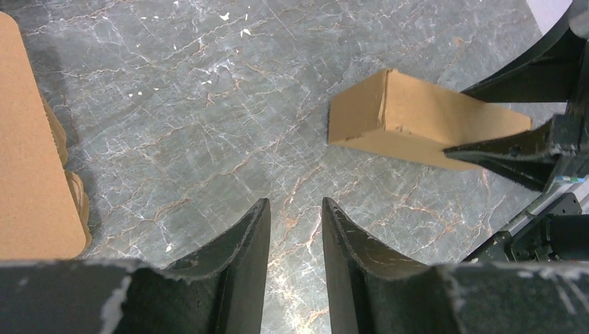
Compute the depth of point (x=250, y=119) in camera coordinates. The range from the camera to point (x=250, y=119) is 0.290 m.
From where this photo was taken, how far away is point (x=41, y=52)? In camera coordinates, point (x=41, y=52) has a depth of 0.231 m.
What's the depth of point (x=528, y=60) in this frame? Point (x=528, y=60) is at a depth of 0.214 m.
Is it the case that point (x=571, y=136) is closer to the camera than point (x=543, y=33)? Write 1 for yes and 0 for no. 1
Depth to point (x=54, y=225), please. Looking through the camera, point (x=54, y=225) is about 0.186 m away.
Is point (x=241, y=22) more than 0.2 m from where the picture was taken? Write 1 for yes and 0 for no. 1
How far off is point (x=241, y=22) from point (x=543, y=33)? Going straight from point (x=543, y=33) to point (x=241, y=22) covers 0.630 m.
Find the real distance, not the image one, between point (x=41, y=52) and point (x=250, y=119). The segment joining point (x=41, y=52) and point (x=250, y=119) has a length of 0.170 m.
